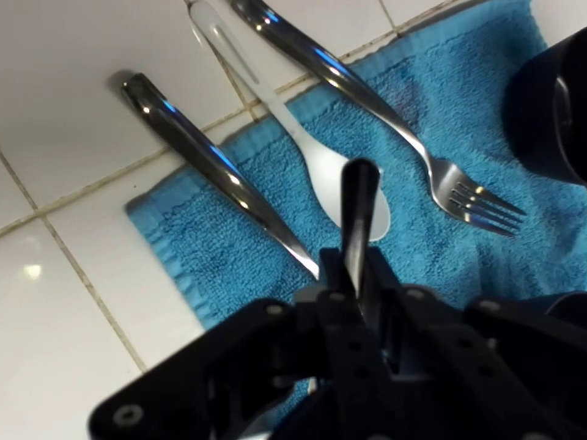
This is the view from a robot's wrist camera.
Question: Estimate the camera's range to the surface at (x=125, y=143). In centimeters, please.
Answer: 20.4

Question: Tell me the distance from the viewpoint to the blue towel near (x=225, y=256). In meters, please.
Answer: 0.216

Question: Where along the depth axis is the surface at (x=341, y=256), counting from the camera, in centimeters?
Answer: 15.6

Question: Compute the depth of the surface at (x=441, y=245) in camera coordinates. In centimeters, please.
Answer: 26.9

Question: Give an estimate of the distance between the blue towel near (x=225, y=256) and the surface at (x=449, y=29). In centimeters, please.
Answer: 20.3

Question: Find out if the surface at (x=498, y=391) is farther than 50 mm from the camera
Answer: yes

